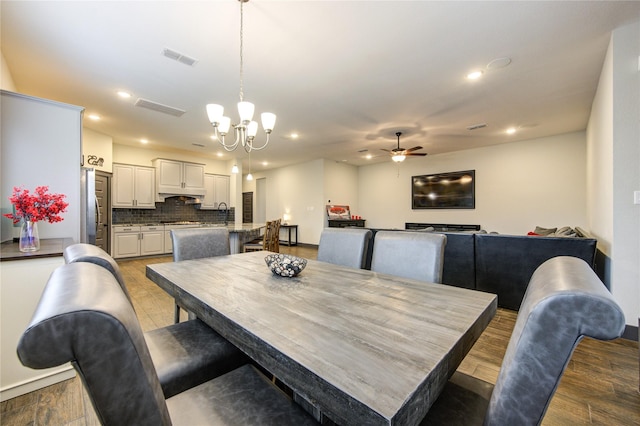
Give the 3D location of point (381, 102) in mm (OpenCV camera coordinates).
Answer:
(890, -1599, 3760)

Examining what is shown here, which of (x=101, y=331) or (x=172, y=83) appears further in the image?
(x=172, y=83)

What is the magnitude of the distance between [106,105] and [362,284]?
15.3ft

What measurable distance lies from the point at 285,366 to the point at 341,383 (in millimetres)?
188

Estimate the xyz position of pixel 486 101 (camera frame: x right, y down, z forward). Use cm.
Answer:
(240, -161, 374)

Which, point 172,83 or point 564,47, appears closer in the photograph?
point 564,47

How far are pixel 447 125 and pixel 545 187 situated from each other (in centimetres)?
282

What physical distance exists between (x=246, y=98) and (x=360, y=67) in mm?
1630

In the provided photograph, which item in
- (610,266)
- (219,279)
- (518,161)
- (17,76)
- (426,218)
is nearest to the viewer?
(219,279)

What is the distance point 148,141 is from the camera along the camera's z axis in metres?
5.82

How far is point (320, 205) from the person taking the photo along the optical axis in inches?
296

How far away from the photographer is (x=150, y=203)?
20.6ft

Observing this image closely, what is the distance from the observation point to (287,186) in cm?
855

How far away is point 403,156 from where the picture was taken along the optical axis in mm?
5184

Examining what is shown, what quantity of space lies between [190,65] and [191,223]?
459cm

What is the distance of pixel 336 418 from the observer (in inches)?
23.5

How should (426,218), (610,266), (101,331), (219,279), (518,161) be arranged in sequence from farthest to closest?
(426,218) → (518,161) → (610,266) → (219,279) → (101,331)

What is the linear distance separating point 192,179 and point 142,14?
511 centimetres

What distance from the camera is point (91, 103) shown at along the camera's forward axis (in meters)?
3.81

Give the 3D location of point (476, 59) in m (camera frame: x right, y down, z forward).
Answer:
(1.65, -1.62, 2.75)

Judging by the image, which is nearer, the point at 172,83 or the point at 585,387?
the point at 585,387

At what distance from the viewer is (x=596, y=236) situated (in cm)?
333

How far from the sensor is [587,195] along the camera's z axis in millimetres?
4750
